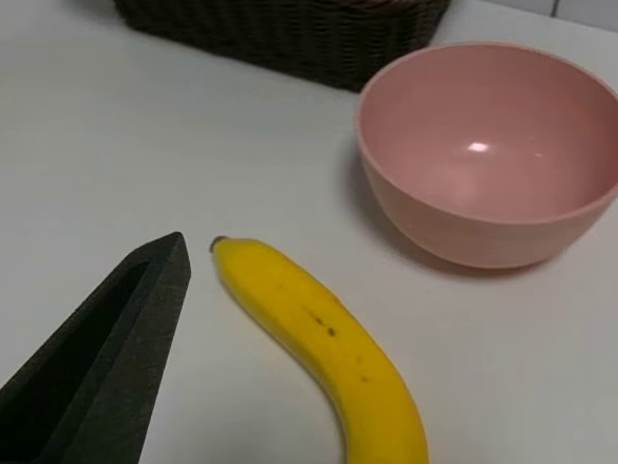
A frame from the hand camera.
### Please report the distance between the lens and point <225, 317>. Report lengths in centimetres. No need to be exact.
roughly 37 cm

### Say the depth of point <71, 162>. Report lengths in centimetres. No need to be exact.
roughly 46 cm

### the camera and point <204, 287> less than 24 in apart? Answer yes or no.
yes

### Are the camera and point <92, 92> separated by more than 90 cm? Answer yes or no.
no

